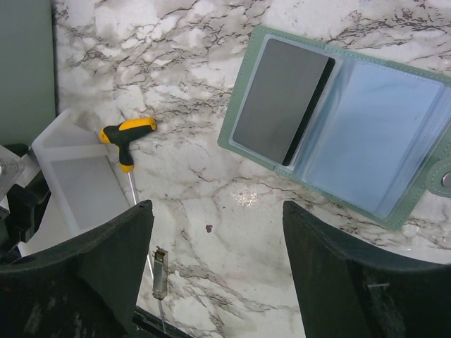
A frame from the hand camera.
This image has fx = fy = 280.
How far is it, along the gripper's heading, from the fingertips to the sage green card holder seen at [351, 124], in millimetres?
Roughly 75 mm.
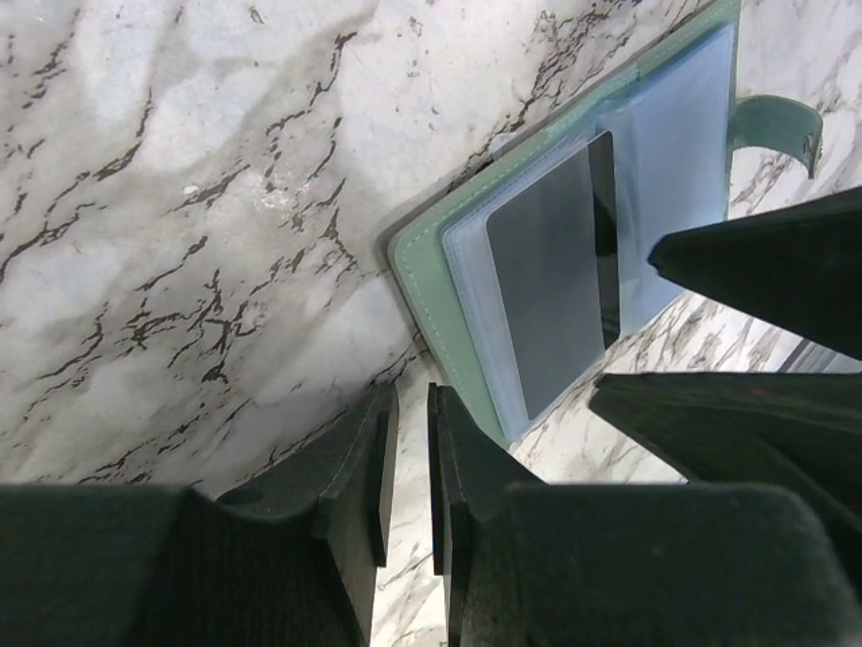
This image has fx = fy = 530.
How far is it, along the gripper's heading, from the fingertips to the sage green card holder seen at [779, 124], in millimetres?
Roughly 108 mm.
